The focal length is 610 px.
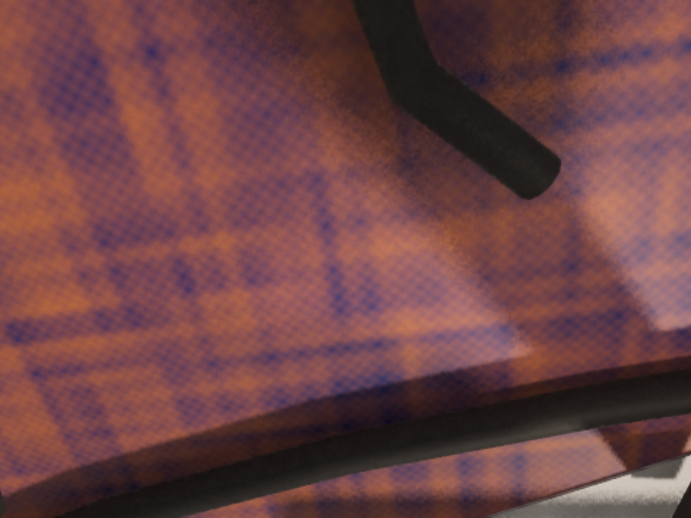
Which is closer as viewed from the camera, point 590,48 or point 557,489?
point 590,48

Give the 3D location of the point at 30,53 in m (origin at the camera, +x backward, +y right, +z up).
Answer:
(-0.067, -0.035, 0.023)

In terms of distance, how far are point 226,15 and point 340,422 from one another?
0.06 m

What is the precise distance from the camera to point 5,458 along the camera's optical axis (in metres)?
0.10

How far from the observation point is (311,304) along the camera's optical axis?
0.09m

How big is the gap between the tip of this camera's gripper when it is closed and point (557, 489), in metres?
0.04

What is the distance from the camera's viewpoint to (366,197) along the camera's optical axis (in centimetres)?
7.8

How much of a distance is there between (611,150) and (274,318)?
0.05 metres

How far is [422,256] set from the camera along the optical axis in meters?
0.08

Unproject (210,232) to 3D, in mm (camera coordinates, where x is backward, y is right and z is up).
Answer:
(-80, -18, 3)

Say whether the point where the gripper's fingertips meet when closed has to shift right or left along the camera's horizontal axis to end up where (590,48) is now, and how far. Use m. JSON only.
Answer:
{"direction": "right", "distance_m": 0.028}

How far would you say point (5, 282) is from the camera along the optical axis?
8.3 centimetres

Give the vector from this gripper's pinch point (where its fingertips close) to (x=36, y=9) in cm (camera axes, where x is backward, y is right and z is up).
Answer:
(3.1, -3.3, 6.3)

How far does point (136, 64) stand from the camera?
0.225ft

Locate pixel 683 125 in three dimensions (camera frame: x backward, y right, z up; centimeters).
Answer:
(-7.5, 4.0, 1.6)

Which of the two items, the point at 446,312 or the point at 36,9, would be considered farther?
the point at 446,312

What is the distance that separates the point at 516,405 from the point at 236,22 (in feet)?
0.21

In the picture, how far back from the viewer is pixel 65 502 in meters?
0.11

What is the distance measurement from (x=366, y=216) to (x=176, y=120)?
26 millimetres

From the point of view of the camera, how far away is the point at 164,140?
73mm

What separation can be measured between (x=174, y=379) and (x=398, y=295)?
0.120 feet

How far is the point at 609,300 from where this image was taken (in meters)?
0.09
